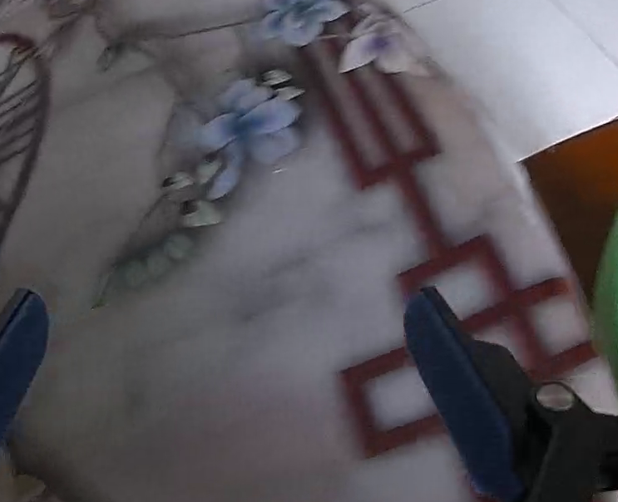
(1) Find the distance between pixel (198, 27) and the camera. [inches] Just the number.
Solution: 12.3
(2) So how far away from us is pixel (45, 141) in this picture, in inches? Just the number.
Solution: 12.2
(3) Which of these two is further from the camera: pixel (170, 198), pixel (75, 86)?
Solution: pixel (75, 86)
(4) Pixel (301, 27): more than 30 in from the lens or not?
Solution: no
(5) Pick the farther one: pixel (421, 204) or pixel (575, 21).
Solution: pixel (575, 21)
